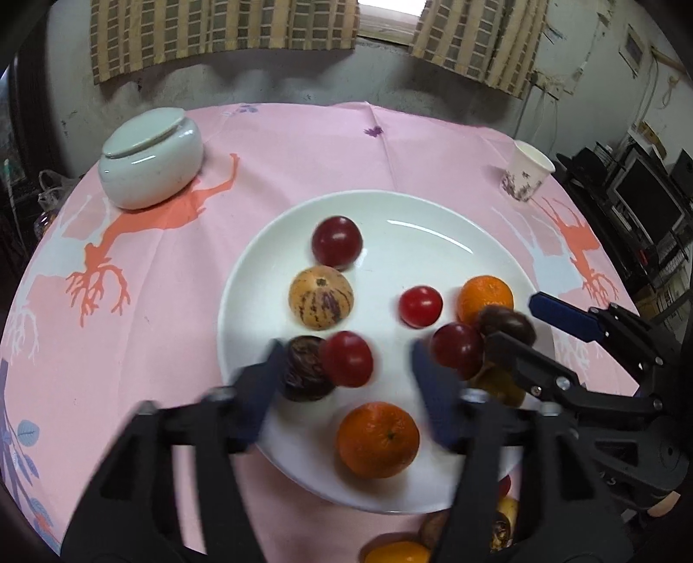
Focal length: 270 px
If I want to set a napkin beside the red tomato near (419, 303) on the side facing the paper cup, which side of the red tomato near (419, 303) is that in the image, left or right?
(a) right
(b) left
Answer: (a)
If this photo were printed on clear film and viewed from the back, would the red tomato near (419, 303) be on the left or right of the paper cup?
(a) right
(b) left
Answer: (a)
If you slide a card upward over the picture from the bottom, which of the paper cup or the red tomato near (419, 303) disappears later?
(a) the paper cup
(b) the red tomato
Answer: (a)
